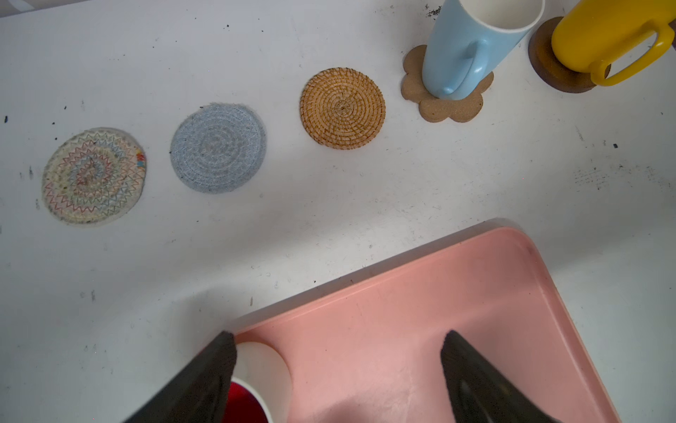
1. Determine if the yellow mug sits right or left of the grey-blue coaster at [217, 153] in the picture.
right
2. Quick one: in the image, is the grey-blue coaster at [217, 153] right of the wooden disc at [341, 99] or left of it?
left
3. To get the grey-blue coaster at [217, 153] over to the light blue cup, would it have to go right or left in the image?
right
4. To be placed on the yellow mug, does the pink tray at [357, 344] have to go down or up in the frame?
up
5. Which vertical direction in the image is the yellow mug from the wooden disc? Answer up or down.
up
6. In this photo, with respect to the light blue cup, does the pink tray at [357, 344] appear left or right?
left
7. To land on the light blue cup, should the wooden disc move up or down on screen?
up
